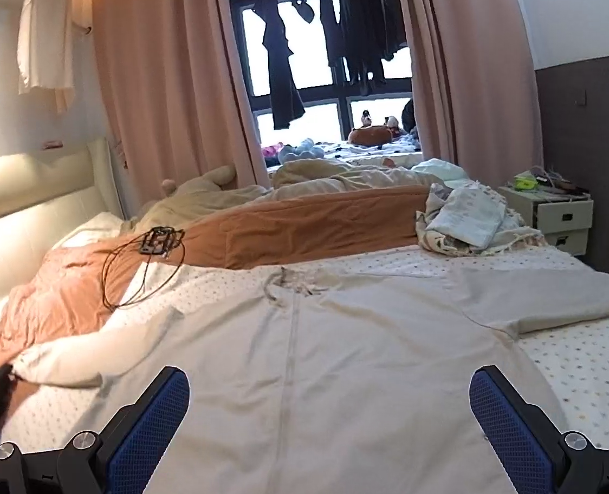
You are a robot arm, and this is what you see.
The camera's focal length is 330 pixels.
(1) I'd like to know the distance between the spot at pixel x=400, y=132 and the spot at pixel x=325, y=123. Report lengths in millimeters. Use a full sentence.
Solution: The 3D distance between the spot at pixel x=400, y=132 and the spot at pixel x=325, y=123 comes to 630mm.
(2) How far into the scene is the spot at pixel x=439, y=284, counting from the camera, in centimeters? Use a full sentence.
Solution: Measured from the camera, the spot at pixel x=439, y=284 is 68.2cm away.
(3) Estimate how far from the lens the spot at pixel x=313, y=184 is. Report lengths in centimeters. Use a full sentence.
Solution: The spot at pixel x=313, y=184 lies at roughly 117.5cm from the camera.
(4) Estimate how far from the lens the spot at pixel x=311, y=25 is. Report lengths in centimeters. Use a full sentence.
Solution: From where the picture was taken, the spot at pixel x=311, y=25 is about 216.4cm away.
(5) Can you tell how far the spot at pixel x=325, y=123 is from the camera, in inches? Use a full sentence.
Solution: The camera is separated from the spot at pixel x=325, y=123 by 105.4in.
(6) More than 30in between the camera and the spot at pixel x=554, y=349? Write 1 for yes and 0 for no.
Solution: 0
